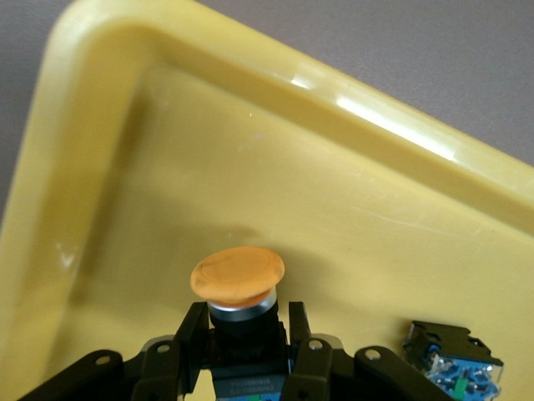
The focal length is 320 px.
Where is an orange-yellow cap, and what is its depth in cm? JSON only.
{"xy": [238, 276], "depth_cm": 13.0}
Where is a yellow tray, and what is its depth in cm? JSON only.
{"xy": [186, 138], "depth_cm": 15.5}
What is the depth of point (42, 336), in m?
0.174
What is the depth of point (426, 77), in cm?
14.6
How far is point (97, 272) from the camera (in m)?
0.173
